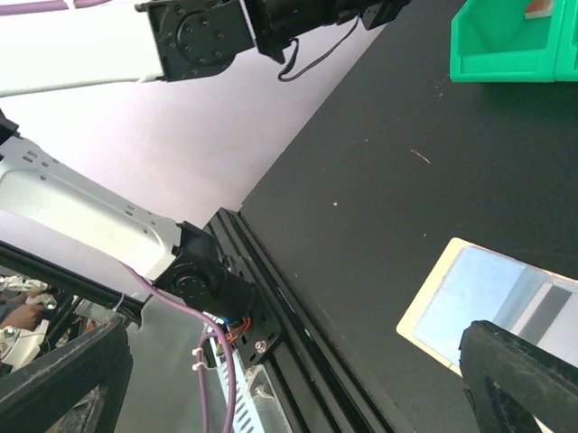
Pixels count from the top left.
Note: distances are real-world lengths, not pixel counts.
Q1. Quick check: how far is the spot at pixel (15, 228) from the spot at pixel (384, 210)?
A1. 0.653 meters.

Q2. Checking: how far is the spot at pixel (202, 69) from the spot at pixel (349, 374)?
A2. 0.307 meters.

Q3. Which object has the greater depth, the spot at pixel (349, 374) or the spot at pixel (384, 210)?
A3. The spot at pixel (384, 210).

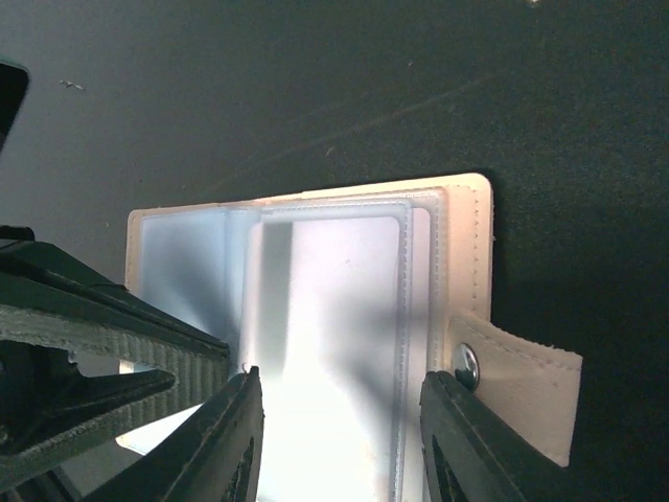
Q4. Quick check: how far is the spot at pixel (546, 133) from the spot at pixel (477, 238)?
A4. 0.029 meters.

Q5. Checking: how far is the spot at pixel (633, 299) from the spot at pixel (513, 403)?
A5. 0.032 meters.

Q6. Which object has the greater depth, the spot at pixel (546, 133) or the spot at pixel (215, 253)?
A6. The spot at pixel (215, 253).

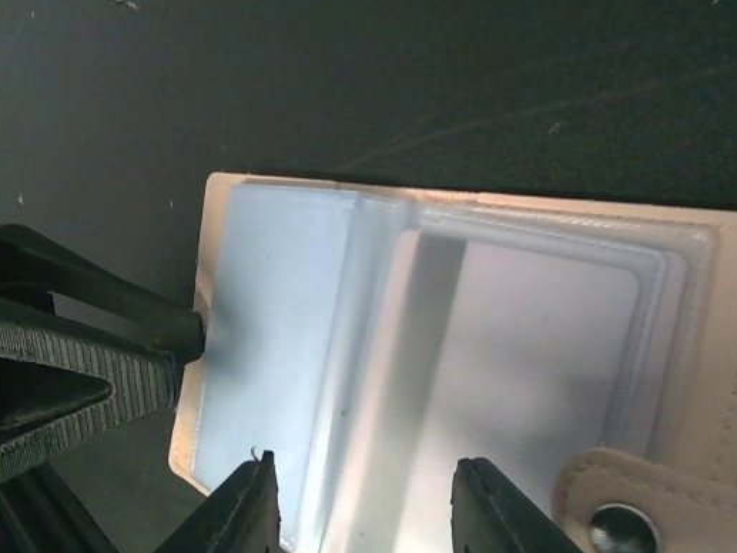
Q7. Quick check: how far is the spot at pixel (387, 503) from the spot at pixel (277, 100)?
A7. 0.126 meters.

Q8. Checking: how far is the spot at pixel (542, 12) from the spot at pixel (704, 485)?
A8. 0.101 meters.

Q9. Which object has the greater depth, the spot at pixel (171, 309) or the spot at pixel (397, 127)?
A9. The spot at pixel (171, 309).

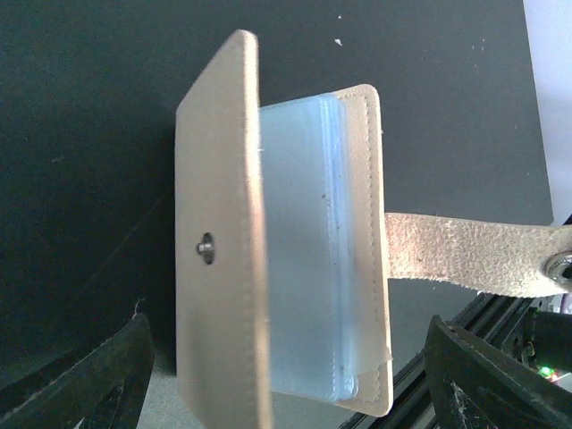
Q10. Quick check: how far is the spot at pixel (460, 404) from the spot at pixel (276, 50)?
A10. 0.174 meters.

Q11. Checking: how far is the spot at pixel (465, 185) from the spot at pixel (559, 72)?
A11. 0.421 meters.

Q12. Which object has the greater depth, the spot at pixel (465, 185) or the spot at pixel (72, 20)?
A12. The spot at pixel (465, 185).

